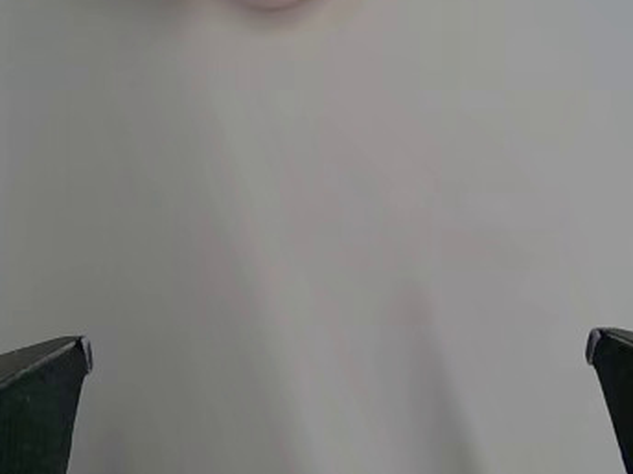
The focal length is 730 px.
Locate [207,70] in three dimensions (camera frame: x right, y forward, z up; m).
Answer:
(-0.031, 0.212, 0.047)

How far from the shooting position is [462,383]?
173 mm

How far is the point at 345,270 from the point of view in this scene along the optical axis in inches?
7.38

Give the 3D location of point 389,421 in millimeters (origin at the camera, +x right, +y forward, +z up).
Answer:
(17, 170, -43)

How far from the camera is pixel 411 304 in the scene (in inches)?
7.18

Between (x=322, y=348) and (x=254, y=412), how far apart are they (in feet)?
0.075

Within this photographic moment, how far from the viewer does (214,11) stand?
0.220 m

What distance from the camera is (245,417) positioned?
17.2 cm

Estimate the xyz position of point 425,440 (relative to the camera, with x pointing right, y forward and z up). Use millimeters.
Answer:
(25, 168, -47)

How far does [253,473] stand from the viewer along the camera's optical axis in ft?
0.545

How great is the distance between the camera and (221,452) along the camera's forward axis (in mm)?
168

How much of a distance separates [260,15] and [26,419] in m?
0.164

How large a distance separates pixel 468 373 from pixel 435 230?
0.128 ft

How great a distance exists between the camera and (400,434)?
0.169 metres

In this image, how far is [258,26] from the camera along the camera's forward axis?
21.7 cm
